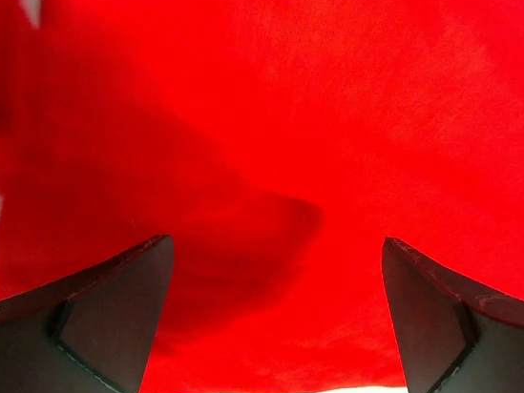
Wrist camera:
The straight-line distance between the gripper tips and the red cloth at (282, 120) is 5.0 centimetres.
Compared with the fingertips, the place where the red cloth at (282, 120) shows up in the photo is higher.
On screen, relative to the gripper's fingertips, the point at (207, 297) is lower.
